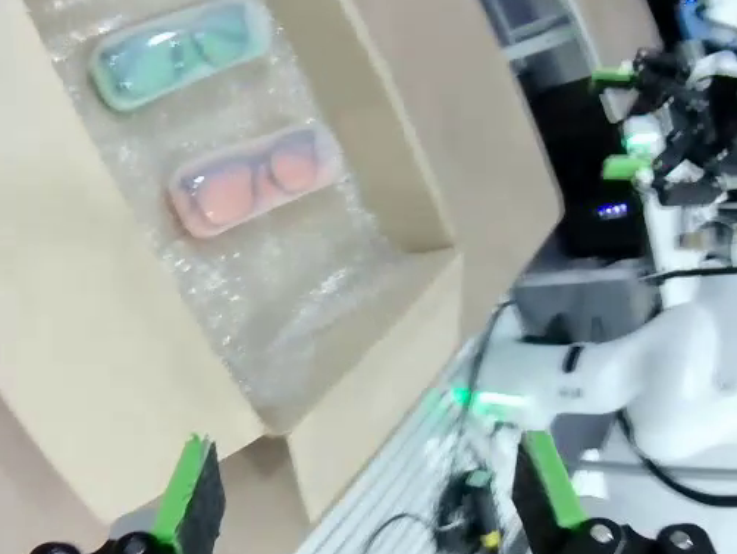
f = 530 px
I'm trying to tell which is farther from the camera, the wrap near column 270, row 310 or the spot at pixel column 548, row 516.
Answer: Of the wrap near column 270, row 310 and the spot at pixel column 548, row 516, the one with the larger depth is the wrap near column 270, row 310.
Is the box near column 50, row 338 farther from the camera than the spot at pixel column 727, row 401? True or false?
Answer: false
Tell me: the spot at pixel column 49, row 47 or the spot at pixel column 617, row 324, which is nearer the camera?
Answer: Looking at the spot at pixel column 49, row 47 and the spot at pixel column 617, row 324, the camera sits closer to the spot at pixel column 49, row 47.
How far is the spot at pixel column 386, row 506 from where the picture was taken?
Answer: In camera coordinates, the spot at pixel column 386, row 506 has a depth of 0.747 metres.
